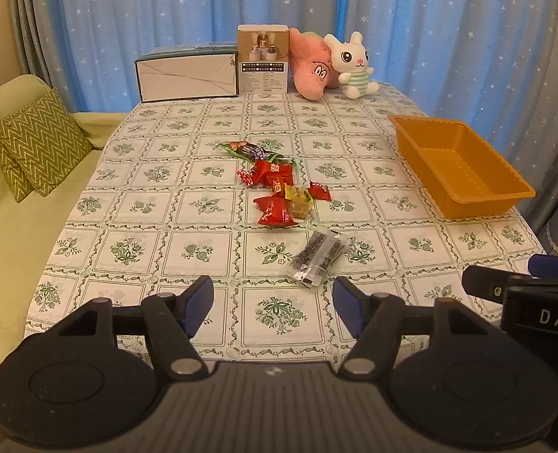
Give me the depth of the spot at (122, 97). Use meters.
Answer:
The estimated depth of the spot at (122, 97) from the camera is 1.140 meters.
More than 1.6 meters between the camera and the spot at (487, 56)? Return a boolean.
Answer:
false
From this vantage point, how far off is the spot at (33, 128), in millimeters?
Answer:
The camera sees the spot at (33, 128) at a depth of 852 millimeters.
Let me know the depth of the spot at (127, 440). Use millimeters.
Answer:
In camera coordinates, the spot at (127, 440) has a depth of 37 millimeters.
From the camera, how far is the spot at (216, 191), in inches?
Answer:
The distance between the lens and the spot at (216, 191) is 17.8 inches.
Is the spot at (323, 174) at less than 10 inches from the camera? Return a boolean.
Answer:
false
